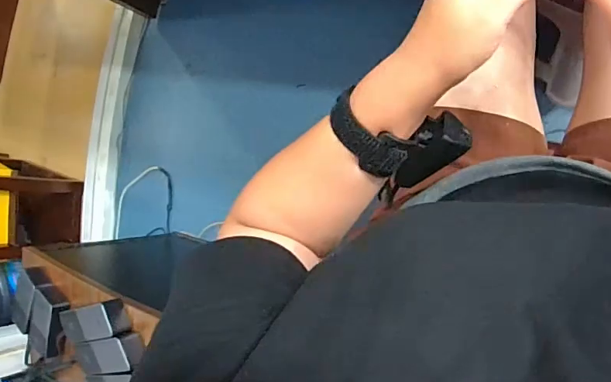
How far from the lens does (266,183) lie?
369 millimetres

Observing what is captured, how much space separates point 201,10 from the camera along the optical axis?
126.7 centimetres

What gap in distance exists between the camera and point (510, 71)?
0.46 meters

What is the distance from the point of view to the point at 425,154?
1.162ft

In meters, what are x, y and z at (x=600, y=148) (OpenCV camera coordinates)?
(0.303, -0.034, 0.427)

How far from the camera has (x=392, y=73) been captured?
0.29 meters

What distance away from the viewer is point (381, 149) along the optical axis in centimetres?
33.0

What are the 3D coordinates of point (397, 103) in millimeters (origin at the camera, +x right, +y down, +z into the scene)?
(59, -56, 298)

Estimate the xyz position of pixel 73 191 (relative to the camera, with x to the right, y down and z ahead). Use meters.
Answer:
(-0.761, 0.042, 1.434)

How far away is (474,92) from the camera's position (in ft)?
1.51

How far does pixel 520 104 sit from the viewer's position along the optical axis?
0.48 m

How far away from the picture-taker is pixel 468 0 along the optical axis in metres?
0.25
